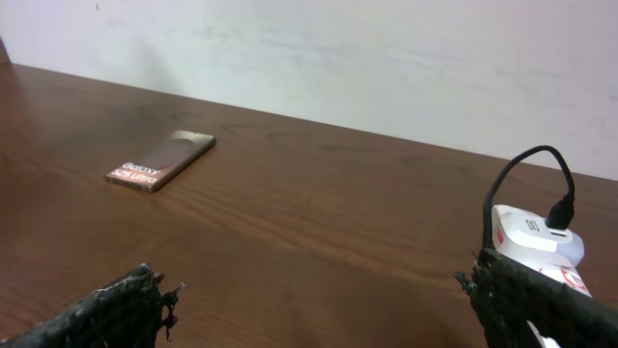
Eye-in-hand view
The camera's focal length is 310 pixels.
How far would I have to move to get from pixel (x=489, y=275) to the pale wall at (x=387, y=58) in a straight line?
=> about 515 millimetres
Seen from the camera, which is farther off, the pale wall at (x=387, y=58) or pixel (x=227, y=105)?
=> pixel (x=227, y=105)
Pixel (x=321, y=47) from pixel (x=83, y=265), distance?
=> about 477 millimetres
What is the depth value of pixel (x=204, y=173)?
=> about 445 millimetres
How long would a straight line from pixel (x=204, y=173) to pixel (x=279, y=316) be?
=> about 248 millimetres
